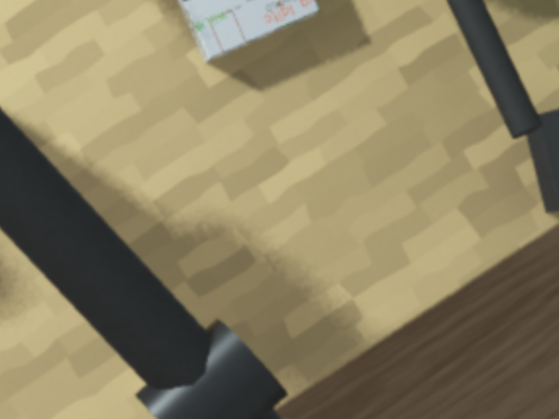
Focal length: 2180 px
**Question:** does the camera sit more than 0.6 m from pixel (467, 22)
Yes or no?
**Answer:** Yes.

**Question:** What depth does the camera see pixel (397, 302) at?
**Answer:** Around 1.53 m.

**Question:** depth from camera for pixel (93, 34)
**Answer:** Around 1.50 m.

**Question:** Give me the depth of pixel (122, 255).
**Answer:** Around 1.11 m.

